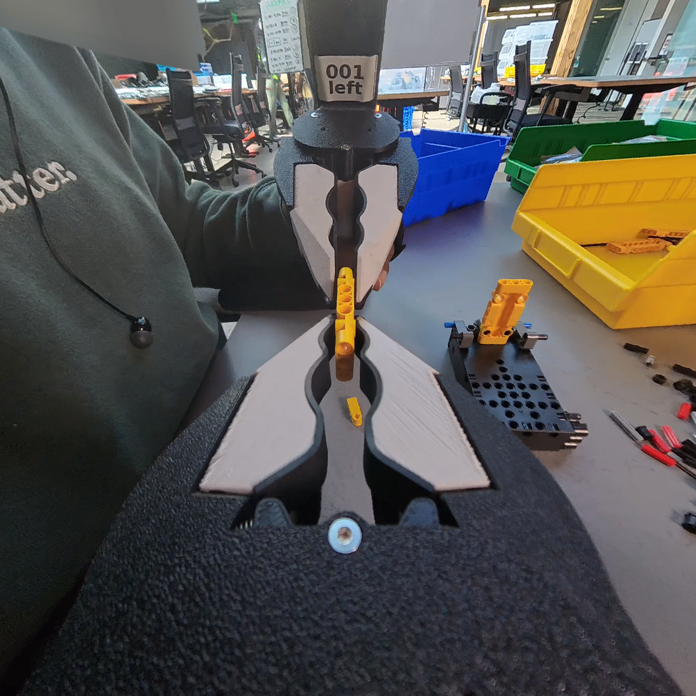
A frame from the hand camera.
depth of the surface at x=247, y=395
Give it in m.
It's 0.087 meters away.
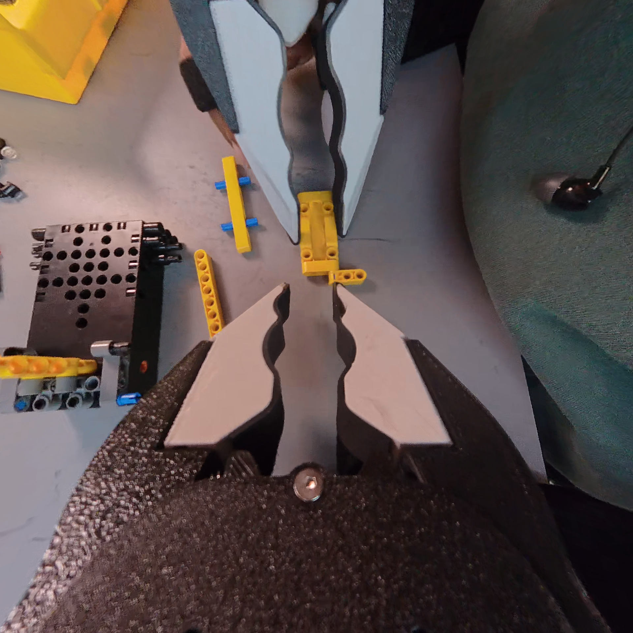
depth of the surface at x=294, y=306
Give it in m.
It's 0.169 meters away.
